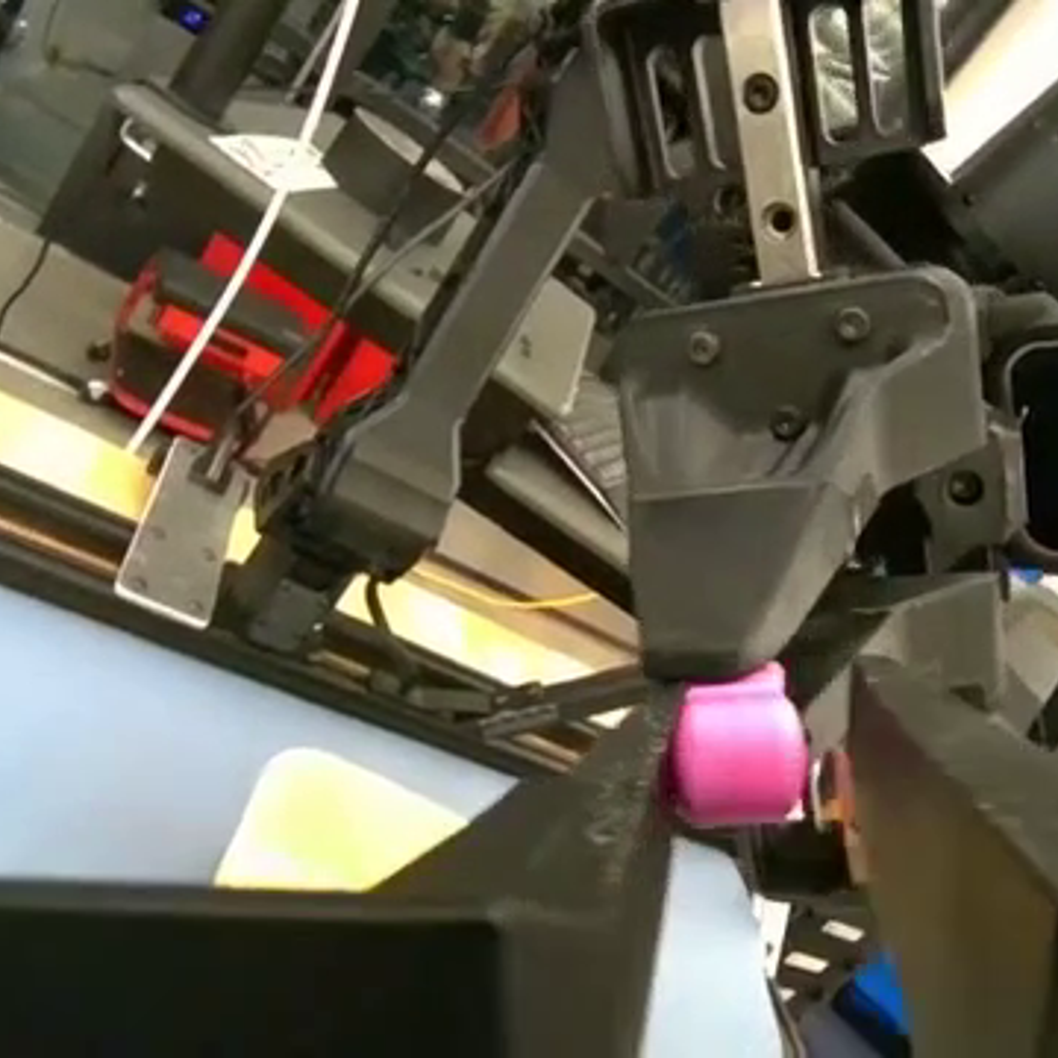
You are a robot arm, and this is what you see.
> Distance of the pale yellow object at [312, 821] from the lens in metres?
~0.441m.
